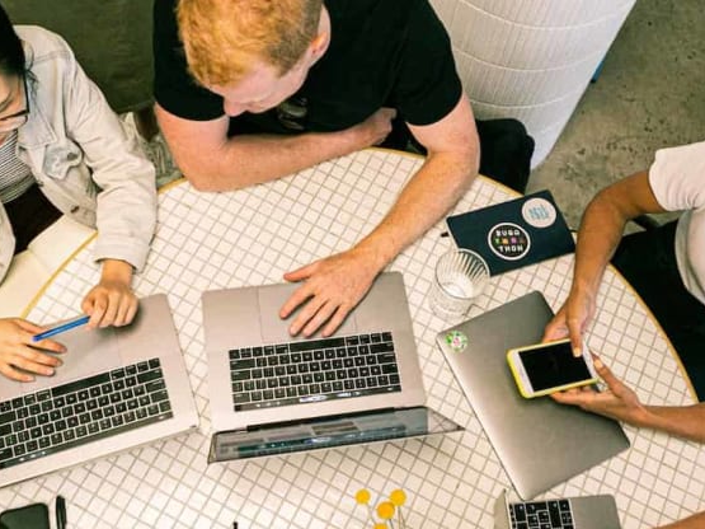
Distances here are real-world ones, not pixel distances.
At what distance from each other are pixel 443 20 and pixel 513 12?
0.21 m

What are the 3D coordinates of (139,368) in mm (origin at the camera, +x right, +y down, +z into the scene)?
(-372, 180, 1322)

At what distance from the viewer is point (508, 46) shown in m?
1.80

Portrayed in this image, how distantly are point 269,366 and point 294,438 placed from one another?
145 millimetres

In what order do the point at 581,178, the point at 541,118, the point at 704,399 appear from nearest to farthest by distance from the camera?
the point at 704,399 → the point at 541,118 → the point at 581,178

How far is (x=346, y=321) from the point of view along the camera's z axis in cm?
139

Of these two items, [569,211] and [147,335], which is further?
[569,211]

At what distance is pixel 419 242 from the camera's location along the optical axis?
1491mm

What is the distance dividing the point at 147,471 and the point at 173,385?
0.15 meters

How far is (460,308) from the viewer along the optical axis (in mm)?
1397

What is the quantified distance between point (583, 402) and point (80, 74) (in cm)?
111

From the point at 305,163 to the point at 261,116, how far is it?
0.55ft

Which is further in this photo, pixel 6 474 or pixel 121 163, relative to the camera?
pixel 121 163

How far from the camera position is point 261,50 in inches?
46.1

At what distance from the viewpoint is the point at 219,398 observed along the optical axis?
131 cm

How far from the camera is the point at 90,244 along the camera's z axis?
4.74ft

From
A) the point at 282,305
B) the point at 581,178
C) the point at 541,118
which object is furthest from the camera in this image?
the point at 581,178

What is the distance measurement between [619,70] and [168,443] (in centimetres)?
211

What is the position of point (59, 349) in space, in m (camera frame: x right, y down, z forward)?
(-0.51, 0.15, 1.32)

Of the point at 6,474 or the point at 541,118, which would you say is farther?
the point at 541,118

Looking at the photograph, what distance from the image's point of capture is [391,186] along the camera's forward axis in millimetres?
1548

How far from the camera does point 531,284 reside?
1470 millimetres

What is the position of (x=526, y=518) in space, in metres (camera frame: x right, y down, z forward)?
(0.29, 0.42, 1.25)
